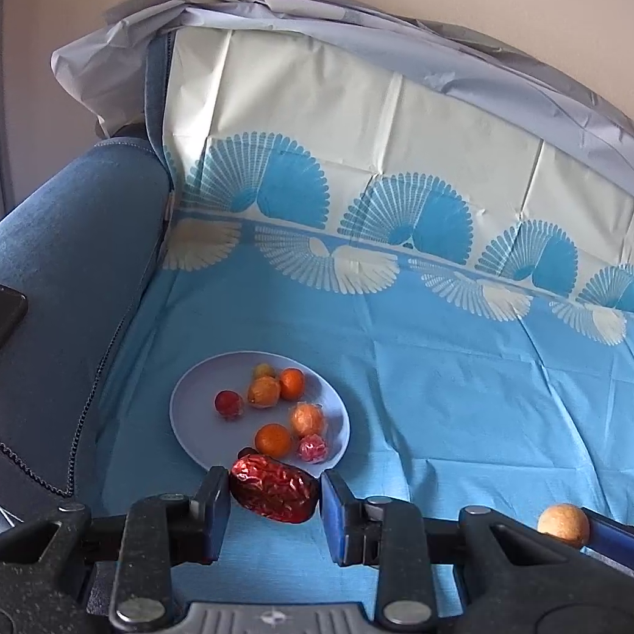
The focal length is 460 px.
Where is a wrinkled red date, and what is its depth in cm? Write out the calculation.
Position in the image: (278, 491)
Opposite edges: (230, 472), (316, 505)
Size in pixels = √((316 − 230)² + (505 − 472)²) = 92 px
Real size ≈ 2.9 cm
Distance = focal length × real size / size in pixels = 460 × 2.9 / 92 = 14.5 cm
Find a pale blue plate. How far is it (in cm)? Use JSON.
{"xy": [210, 439], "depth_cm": 46.3}
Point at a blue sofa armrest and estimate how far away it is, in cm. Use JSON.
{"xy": [78, 246], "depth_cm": 45.7}
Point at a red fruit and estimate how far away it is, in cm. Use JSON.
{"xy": [227, 400], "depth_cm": 48.4}
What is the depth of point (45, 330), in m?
0.36
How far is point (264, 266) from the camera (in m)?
0.74
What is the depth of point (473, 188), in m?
0.76
